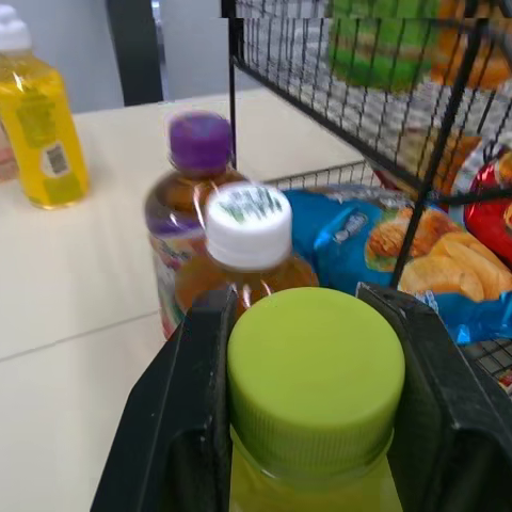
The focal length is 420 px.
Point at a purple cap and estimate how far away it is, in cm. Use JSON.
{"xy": [200, 133], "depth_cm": 18.7}
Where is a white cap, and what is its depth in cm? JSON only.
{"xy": [246, 213], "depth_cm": 14.1}
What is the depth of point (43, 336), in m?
0.286
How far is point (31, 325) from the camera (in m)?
0.293
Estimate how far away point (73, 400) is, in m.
0.252
